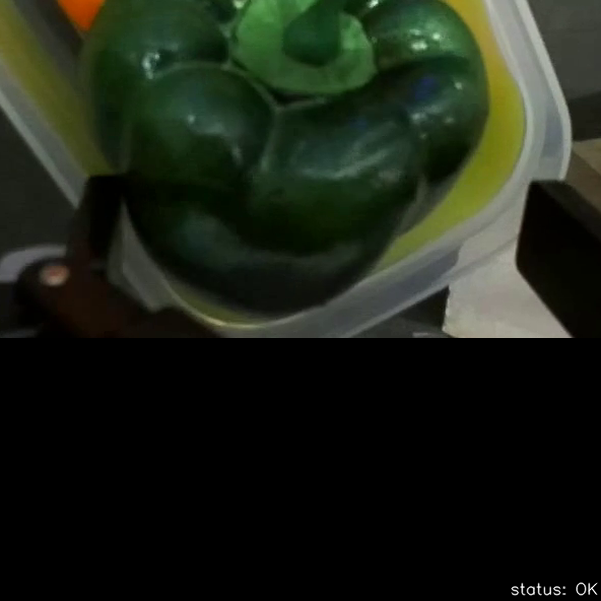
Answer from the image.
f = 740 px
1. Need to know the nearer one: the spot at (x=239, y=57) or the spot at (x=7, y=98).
the spot at (x=239, y=57)
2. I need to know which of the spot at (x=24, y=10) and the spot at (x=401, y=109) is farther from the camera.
the spot at (x=24, y=10)
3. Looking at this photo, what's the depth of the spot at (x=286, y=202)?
~129 mm
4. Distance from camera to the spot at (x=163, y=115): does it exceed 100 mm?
yes
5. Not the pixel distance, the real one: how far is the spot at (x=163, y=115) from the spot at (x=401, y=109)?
~43 mm
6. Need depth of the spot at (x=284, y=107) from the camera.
~138 mm
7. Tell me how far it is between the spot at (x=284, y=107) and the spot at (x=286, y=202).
~19 mm
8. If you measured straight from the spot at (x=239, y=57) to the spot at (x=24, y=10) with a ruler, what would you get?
~102 mm
